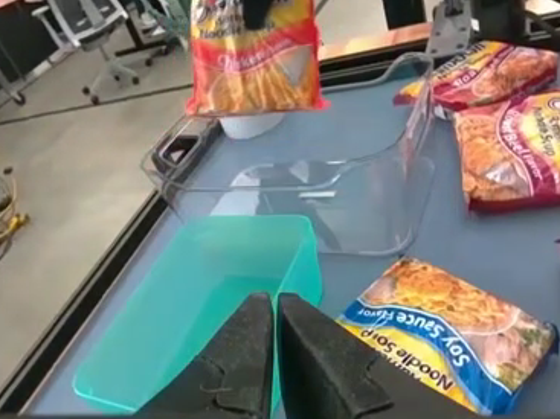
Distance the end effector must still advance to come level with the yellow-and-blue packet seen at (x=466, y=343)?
15.4 cm
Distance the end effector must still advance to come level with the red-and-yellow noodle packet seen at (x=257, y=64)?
33.4 cm
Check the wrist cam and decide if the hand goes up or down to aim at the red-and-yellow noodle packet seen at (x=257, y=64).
up
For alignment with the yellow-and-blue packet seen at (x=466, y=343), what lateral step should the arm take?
right by 13.0 cm
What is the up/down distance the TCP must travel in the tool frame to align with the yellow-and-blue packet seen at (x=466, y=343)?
down by 10.9 cm
